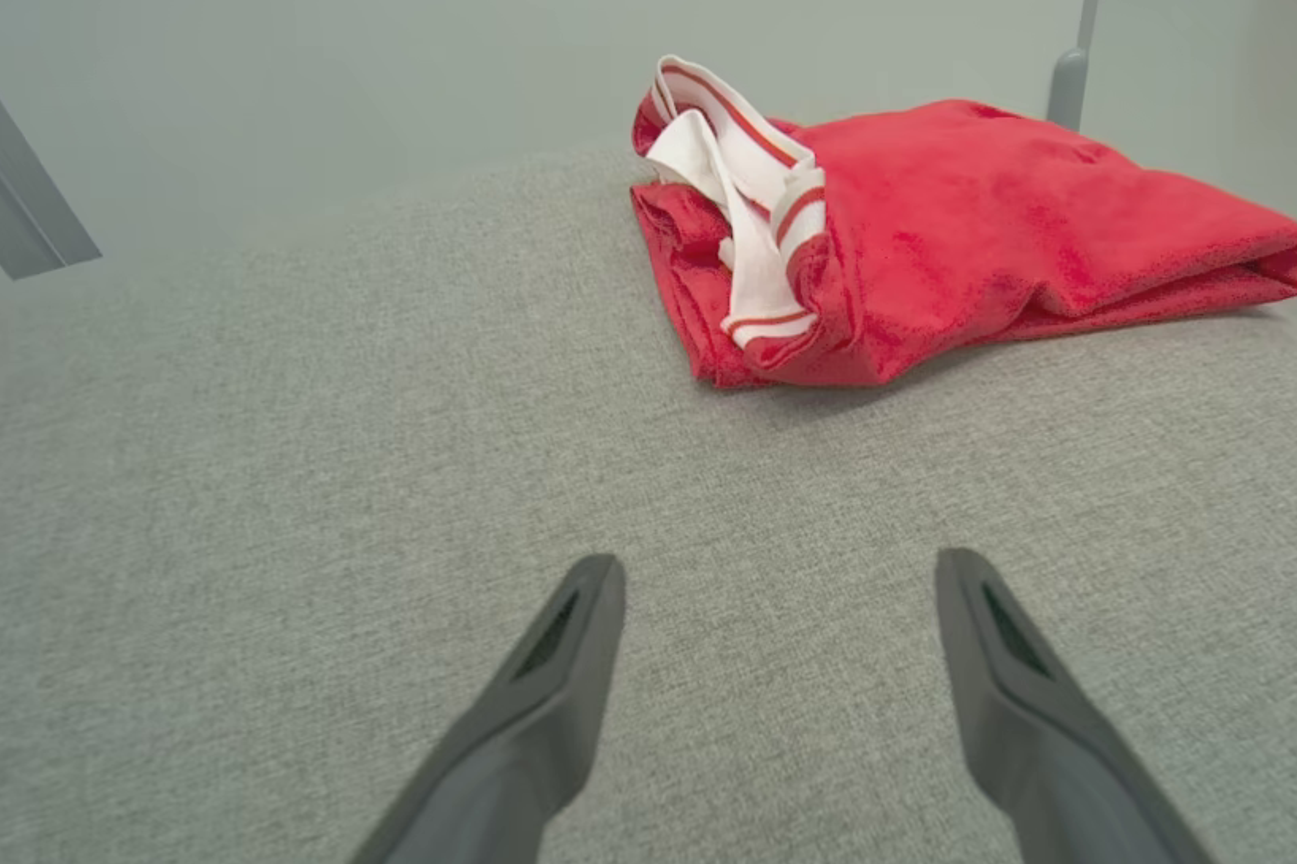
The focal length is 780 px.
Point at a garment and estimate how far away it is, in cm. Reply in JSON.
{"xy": [985, 259], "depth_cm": 22.9}
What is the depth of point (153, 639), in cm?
18.1
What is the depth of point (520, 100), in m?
0.68
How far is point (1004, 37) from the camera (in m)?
0.81
